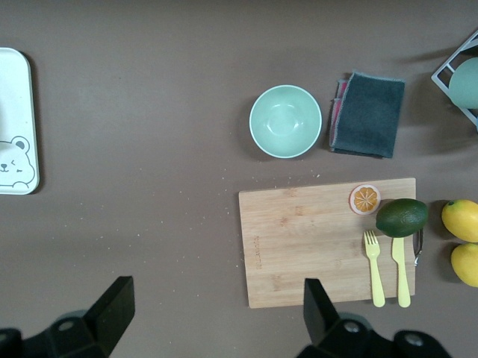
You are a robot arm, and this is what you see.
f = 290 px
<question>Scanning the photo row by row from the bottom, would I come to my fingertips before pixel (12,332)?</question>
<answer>No.</answer>
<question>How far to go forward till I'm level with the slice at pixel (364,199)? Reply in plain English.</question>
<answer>14.4 in in the pointing direction.</answer>
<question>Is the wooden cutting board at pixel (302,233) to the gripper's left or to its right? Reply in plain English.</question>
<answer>right</answer>
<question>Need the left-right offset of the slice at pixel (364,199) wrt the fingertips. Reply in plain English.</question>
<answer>Just about 9.5 in right.</answer>
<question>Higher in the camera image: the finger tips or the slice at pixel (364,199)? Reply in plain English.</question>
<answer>In the camera image, the slice at pixel (364,199) appears higher than the finger tips.</answer>
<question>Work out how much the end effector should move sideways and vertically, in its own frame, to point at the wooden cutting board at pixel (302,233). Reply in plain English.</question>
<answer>Move the gripper 5.2 in right and 3.3 in down.</answer>
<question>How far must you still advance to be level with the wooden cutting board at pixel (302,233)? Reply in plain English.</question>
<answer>It's 14.7 in.</answer>
